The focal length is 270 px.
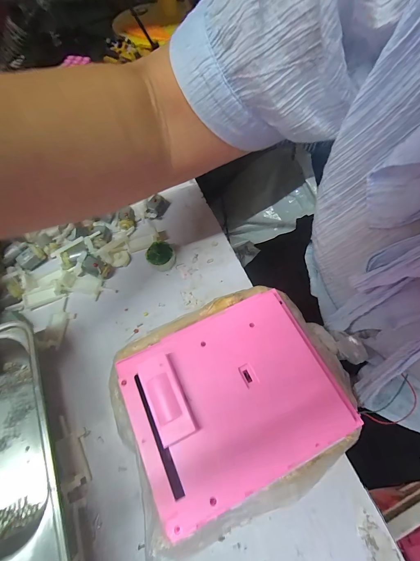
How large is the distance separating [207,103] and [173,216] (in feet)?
0.611

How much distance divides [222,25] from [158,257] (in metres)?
0.209

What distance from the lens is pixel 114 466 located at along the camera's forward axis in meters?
0.239

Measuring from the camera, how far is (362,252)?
0.226 m

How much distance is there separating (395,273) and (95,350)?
27.1 centimetres

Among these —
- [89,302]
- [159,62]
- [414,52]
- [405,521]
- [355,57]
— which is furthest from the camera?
[405,521]

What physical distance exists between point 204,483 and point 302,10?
0.289 meters

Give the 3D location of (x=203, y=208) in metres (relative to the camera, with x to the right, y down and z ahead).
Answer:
(-0.008, -0.096, 0.366)

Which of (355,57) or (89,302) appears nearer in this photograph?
(355,57)

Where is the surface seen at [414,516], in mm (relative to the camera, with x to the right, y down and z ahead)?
(315, 364, 424)

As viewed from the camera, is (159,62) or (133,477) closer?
(159,62)

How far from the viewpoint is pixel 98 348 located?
0.283m

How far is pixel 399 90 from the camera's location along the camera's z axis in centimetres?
15.2

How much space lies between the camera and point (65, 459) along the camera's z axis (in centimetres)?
23.4

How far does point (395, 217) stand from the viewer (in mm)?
192

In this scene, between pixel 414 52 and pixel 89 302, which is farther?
pixel 89 302

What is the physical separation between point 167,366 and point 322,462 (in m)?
0.139

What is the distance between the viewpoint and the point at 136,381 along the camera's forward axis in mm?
218

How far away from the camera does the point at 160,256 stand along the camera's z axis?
316 millimetres

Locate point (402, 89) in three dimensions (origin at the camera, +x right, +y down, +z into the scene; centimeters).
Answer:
(10.6, -10.5, 15.1)

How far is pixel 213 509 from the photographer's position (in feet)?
0.592

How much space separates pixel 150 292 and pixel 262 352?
14.9cm

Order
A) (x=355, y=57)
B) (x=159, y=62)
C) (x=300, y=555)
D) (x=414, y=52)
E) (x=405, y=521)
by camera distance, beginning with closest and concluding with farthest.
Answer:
1. (x=414, y=52)
2. (x=355, y=57)
3. (x=159, y=62)
4. (x=300, y=555)
5. (x=405, y=521)
